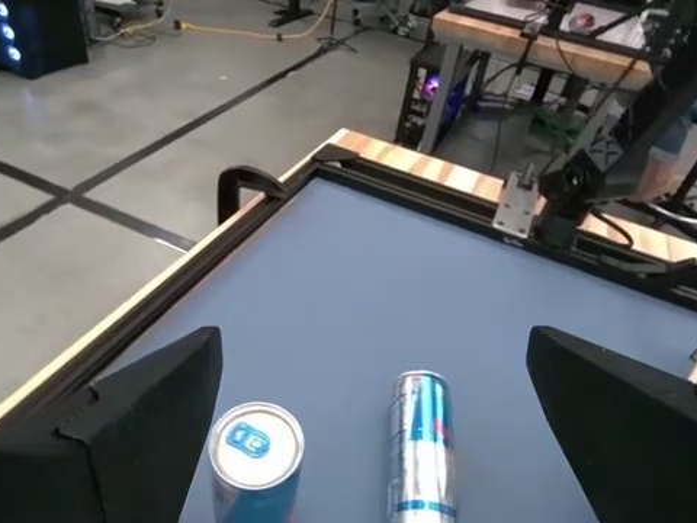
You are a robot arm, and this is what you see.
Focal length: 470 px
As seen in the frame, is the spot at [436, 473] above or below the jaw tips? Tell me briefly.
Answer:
The spot at [436, 473] appears below the jaw tips in the frame.
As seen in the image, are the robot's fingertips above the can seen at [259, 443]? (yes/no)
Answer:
Yes.
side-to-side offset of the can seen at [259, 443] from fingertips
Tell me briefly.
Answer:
About 2 inches to the left, I think.
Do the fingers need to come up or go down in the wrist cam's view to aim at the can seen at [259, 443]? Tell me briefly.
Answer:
Down, as the camera sees it.
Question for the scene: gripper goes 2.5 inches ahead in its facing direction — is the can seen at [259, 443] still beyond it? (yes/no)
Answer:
yes
